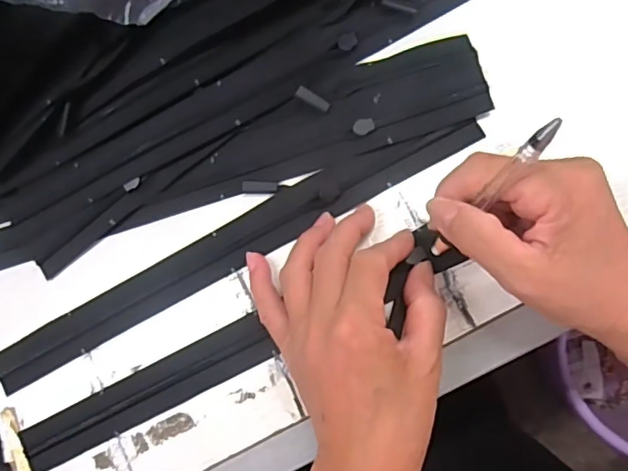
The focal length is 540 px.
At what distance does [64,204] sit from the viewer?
0.361m

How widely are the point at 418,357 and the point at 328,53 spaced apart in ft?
0.659

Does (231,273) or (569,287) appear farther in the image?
(231,273)

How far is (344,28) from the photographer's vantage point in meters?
0.354

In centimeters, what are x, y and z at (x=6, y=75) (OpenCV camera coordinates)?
(-21.0, -11.0, 35.6)

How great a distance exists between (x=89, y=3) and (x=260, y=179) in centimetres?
14.2

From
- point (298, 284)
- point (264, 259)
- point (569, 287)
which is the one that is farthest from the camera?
point (264, 259)

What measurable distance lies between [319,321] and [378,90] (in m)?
0.157

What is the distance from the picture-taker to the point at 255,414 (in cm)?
32.9

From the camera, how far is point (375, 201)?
1.125 ft

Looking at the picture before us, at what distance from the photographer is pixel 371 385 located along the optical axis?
0.269 metres

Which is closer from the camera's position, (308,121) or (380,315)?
(380,315)

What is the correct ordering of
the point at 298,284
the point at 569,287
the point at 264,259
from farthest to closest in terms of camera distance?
the point at 264,259 > the point at 298,284 > the point at 569,287

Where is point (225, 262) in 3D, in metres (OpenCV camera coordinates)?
(-0.058, 0.018, 0.348)

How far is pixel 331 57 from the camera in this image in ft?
1.169

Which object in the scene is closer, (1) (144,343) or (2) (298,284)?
(2) (298,284)

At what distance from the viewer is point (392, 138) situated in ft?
1.126

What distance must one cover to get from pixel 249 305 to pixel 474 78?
0.657ft

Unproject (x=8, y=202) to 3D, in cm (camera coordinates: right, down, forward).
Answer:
(-22.0, -2.3, 37.4)

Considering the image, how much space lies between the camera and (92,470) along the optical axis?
1.098 ft

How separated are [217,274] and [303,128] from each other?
0.364 ft

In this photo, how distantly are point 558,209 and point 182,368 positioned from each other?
23.6 centimetres

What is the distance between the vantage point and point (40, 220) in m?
0.365
